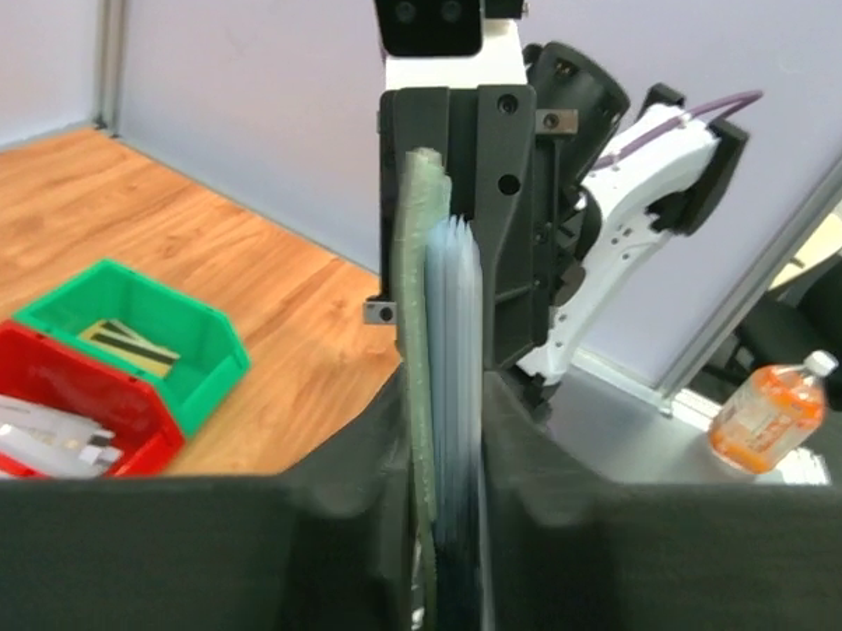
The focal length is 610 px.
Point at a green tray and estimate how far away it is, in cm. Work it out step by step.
Pixel: (109, 291)
Edge pixels: (68, 281), (228, 391)
Size in the image = √((228 − 68)² + (391 − 281)²) = 194 px
Real size ≈ 18.6 cm
Depth = focal length × real size ÷ size in the image = 610 × 18.6 ÷ 194 = 58.5 cm
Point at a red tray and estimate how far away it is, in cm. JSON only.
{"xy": [14, 364], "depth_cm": 53.1}
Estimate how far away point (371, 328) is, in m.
0.822
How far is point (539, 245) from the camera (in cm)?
24.6
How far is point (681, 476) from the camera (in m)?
0.832
